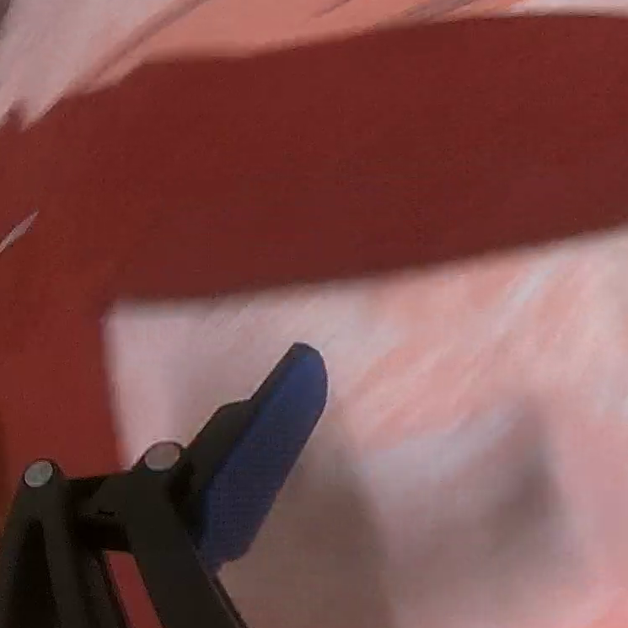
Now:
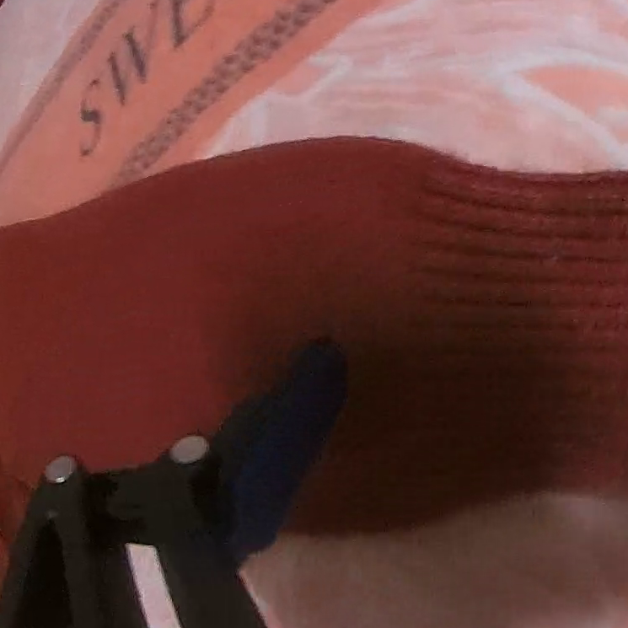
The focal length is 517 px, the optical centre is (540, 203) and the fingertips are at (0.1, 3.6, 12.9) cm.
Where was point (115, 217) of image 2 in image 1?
[400, 41]
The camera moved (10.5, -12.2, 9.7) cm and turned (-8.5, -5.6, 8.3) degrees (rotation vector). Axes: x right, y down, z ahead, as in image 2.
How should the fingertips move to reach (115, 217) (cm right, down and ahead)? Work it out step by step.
In image 1: (400, 41)
Lens distortion: too large to triangulate
Depth by eye ≈ 14.2 cm
Right of the camera ≈ -15.6 cm
Down from the camera ≈ 0.5 cm
Offset = (right, down, depth) - fingertips = (-15.6, 0.5, 14.2) - (0.1, 3.6, 12.9) = (-15.7, -3.1, 1.3) cm
Would closing now pinch that exact spot? no
